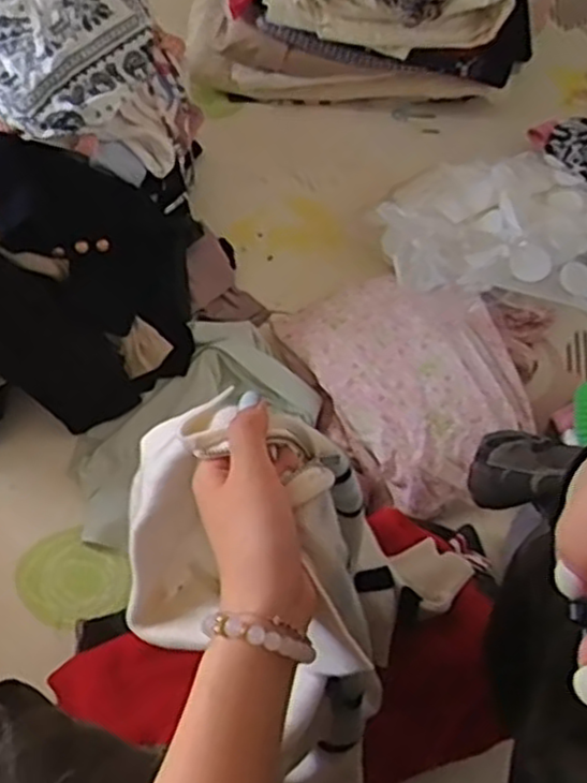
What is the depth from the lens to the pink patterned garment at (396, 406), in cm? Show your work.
Edge pixels: (328, 297), (468, 501)
Real size parallel to the image plane ≈ 28.6 cm
Size in the image = sqrt((468 - 328)^2 + (501 - 297)^2) = 247 px
Focal length ≈ 770 px
Distance = focal length * real size / size in the image = 770 * 28.6 / 247 = 89.2 cm
